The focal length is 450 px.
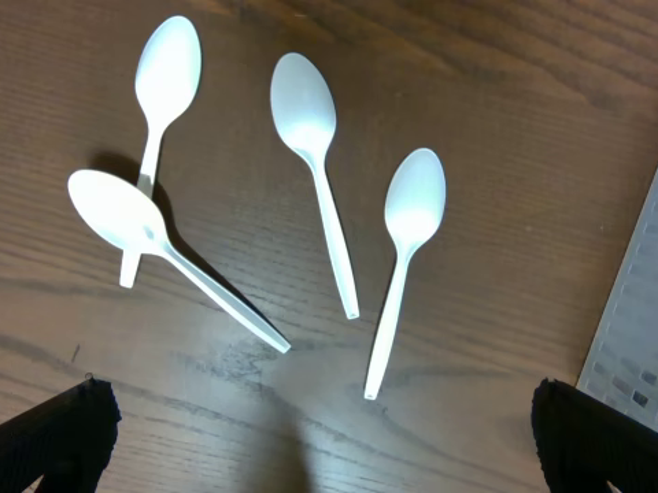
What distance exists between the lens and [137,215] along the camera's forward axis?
0.261m

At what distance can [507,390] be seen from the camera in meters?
0.307

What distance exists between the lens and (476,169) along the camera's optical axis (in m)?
0.281

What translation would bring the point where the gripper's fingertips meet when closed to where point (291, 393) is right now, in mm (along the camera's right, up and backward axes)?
(-23, -66, -206)

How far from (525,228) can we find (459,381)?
0.112 metres

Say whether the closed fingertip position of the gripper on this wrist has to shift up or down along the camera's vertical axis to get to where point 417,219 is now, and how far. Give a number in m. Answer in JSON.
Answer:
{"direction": "up", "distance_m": 0.051}

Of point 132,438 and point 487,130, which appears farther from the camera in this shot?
point 132,438

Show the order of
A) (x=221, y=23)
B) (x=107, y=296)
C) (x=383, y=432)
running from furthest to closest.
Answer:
1. (x=383, y=432)
2. (x=107, y=296)
3. (x=221, y=23)

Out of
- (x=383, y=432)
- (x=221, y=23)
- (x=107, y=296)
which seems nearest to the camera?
(x=221, y=23)

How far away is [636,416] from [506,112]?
7.46 inches

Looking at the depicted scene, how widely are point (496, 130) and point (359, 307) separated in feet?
0.461

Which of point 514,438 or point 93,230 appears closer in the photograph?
point 93,230

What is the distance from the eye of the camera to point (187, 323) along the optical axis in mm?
290

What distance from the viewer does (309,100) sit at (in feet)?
0.872

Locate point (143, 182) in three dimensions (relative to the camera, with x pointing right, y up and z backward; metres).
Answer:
(-0.114, 0.039, -0.270)

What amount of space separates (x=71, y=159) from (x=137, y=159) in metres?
0.041

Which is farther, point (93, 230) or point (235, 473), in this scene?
point (235, 473)

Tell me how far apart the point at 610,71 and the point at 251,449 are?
0.338m

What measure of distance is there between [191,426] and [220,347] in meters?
0.062

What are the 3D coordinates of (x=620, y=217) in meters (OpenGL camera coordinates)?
(0.188, 0.019, -0.290)

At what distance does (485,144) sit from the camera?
27.9 cm

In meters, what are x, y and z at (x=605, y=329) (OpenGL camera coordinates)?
(0.181, -0.054, -0.293)

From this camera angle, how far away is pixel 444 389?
1.001 feet

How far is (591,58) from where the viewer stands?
272mm

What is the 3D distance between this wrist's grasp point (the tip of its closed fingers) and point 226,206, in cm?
20.2

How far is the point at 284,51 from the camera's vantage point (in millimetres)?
265

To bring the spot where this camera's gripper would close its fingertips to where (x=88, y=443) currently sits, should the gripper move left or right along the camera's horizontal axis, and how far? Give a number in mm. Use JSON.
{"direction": "left", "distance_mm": 44}
